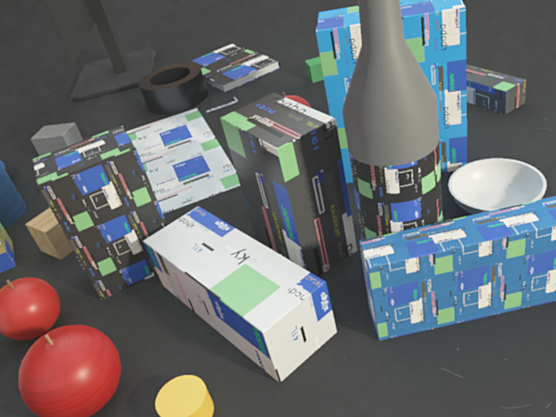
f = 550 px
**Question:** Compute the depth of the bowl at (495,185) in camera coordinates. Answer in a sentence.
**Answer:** It's about 62.0 centimeters away.

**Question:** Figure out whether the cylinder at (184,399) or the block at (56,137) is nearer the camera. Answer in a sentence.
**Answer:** That's the cylinder.

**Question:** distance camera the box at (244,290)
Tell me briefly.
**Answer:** Depth: 47.8 centimeters.

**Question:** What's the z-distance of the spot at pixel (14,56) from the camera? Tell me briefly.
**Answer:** Estimated at 152.8 centimeters.

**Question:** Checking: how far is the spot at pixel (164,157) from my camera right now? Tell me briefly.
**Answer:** Looks like 85.6 centimeters.

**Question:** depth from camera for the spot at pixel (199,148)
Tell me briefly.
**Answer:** Approximately 85.6 centimeters.

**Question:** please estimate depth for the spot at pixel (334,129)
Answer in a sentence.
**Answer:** Its depth is about 50.2 centimeters.

